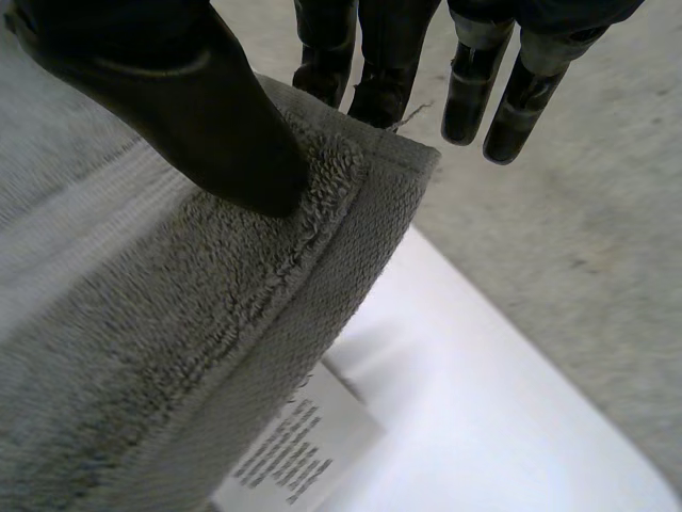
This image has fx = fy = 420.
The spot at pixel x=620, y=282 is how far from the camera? 45.8 cm
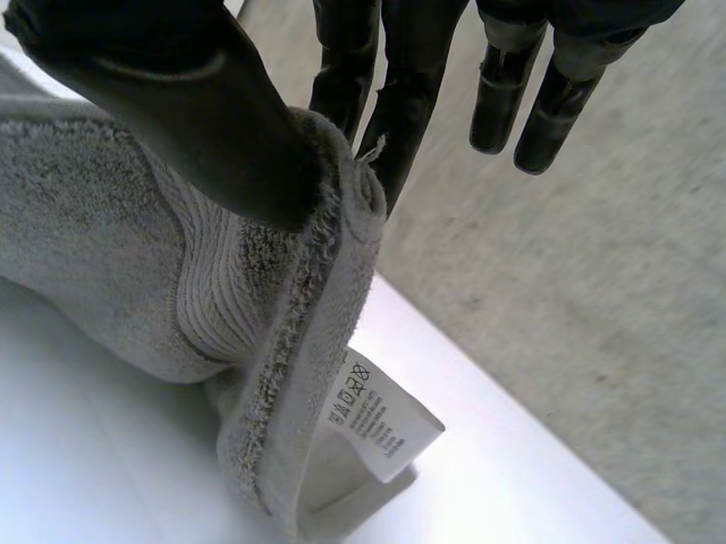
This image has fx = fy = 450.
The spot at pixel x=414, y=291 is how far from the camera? 75.8 cm
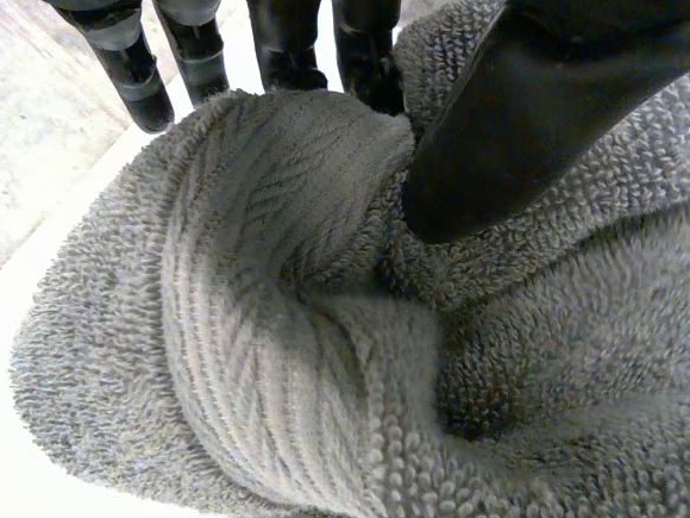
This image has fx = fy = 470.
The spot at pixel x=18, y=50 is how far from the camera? 50.1 cm
